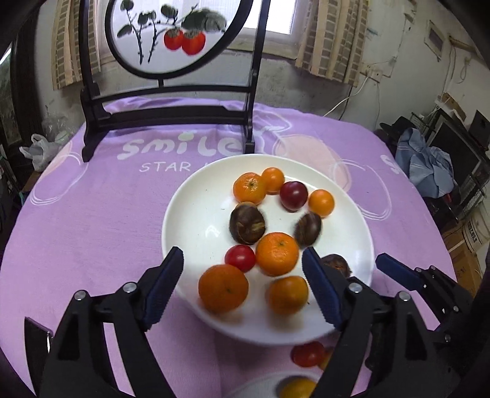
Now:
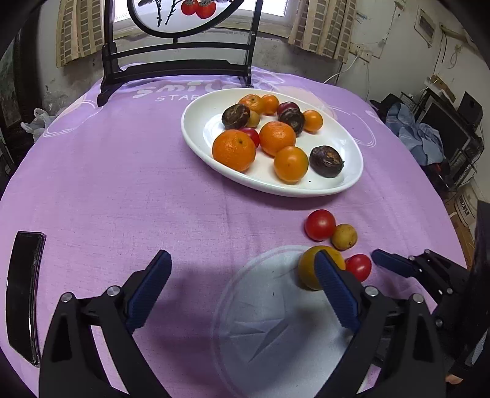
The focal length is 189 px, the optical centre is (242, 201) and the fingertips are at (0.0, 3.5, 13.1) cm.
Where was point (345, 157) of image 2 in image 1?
[355, 261]
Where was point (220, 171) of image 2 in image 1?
[210, 324]
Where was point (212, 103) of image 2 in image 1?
[204, 183]
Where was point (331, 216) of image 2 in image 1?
[321, 351]
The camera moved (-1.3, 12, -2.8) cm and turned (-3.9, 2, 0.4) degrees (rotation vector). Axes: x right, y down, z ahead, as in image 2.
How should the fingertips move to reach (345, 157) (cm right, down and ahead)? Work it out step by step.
Match in image 1: (355, 261)
Lens distortion: too large to triangulate
Depth by eye ≈ 24.4 cm
Right of the camera ≈ 15.4 cm
Down from the camera ≈ -6.5 cm
From the fingertips = (right, down, depth) - fingertips = (15.4, -6.5, 24.4) - (0.0, 3.5, 13.1) = (15.4, -10.0, 11.3) cm
Between the fingers? no
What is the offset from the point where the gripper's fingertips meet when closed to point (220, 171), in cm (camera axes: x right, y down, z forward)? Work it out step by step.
Match in image 1: (210, 324)
Lens distortion: too large to triangulate
Depth by eye ≈ 16.7 cm
Right of the camera = (x - centre x) × depth / focal length = (220 - 242) × 16.7 / 189 = -1.9 cm
Down from the camera = (y - centre y) × depth / focal length = (171 - 201) × 16.7 / 189 = -2.7 cm
From the fingertips = (right, down, depth) - fingertips = (-1.9, -2.7, 16.7) - (0.0, 3.5, 13.1) = (-1.9, -6.2, 3.6) cm
Between the fingers? no
